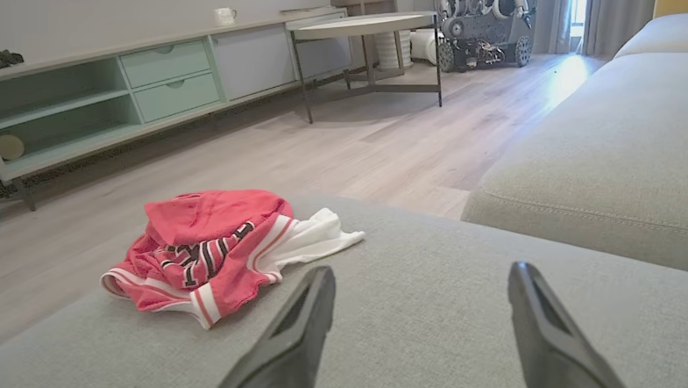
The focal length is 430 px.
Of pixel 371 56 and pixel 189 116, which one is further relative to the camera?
pixel 371 56

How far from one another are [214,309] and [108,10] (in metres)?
2.351

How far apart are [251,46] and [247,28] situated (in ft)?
0.301

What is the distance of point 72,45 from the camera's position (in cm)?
218.3

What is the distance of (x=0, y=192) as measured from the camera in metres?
2.065

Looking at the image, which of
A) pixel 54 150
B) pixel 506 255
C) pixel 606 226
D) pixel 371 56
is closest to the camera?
pixel 506 255

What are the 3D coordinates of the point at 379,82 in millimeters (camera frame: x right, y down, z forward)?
(269, -807, 3240)

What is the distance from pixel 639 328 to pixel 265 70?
100.46 inches

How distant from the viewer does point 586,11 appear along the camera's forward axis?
127.24 inches

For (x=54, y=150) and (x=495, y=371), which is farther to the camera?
(x=54, y=150)

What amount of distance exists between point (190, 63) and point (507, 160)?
1957 millimetres

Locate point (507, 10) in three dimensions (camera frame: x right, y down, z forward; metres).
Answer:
(1.201, -1.359, 3.183)

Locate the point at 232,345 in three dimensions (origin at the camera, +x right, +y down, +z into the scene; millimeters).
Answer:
(-89, 121, 350)

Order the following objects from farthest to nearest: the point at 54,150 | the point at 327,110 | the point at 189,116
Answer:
the point at 327,110, the point at 189,116, the point at 54,150

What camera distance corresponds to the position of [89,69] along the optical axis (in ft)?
6.958

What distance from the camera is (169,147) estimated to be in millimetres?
2450

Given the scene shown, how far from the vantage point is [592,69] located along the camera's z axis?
278.6cm

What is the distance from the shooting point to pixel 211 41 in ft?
7.640

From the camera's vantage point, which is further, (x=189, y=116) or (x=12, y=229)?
(x=189, y=116)

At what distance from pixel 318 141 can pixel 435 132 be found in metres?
0.555

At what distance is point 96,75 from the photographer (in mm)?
2142

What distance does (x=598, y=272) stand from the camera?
35.1 centimetres

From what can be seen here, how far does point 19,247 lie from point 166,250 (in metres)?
1.432
